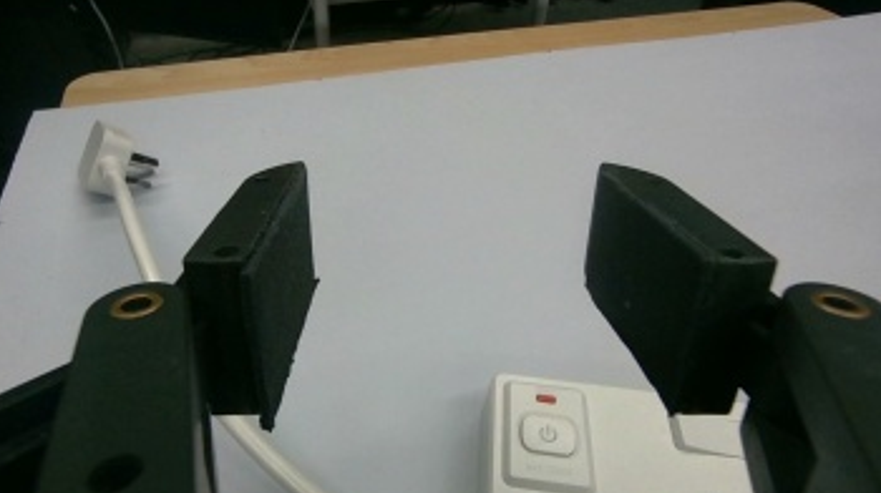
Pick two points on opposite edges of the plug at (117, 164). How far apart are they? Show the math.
Physical size ≈ 3.6 cm
Opposite edges: (105, 195), (129, 136)
Apparent size = √((129 − 105)² + (195 − 136)²) = 64 px
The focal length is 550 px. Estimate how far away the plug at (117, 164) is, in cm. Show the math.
Depth = focal length × physical size / apparent size = 550 × 3.6 / 64 = 30.9 cm
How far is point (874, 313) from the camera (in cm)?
6.9
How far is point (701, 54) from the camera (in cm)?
50.2
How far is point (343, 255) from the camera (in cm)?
29.0
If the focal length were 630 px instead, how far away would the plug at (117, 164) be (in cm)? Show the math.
Depth = focal length × physical size / apparent size = 630 × 3.6 / 64 = 35.4 cm
